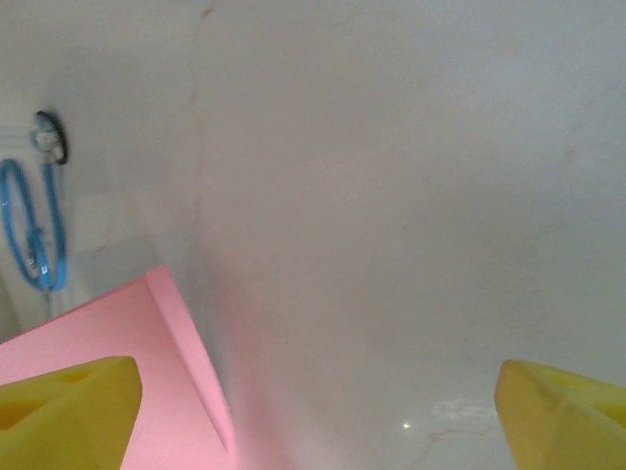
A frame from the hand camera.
For my depth test, please say which of the point at 440,35 and the point at 292,458 is the farther object.
point at 292,458

Estimate the true distance between the point at 440,35 and the point at 542,213. (Unit: centimetres) Digits only.
6.1

Which object has the greater depth, the point at 485,251 or the point at 105,375?
point at 485,251

What depth does the camera see the point at 542,213 at, in centimetres? Digits only.
11.3

How far back from the lens is the point at 128,427, in centimetres? Digits only.
9.0

So how far away from us is the point at 618,342 in this picture, in centimetres? Digits only.
10.9

how far is the point at 292,458 from the point at 128,427 in real life
(Unit: centimetres) Digits only.
16.3

